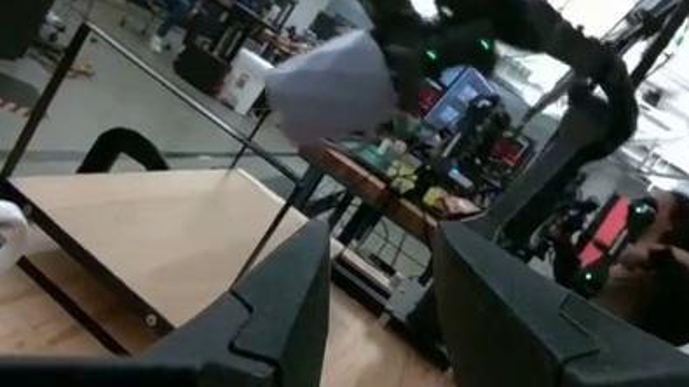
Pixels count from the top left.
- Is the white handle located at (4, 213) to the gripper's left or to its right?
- left
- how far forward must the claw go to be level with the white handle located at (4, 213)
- 16.8 centimeters
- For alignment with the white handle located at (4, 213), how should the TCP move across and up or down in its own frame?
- left: 18.6 centimeters; down: 7.6 centimeters
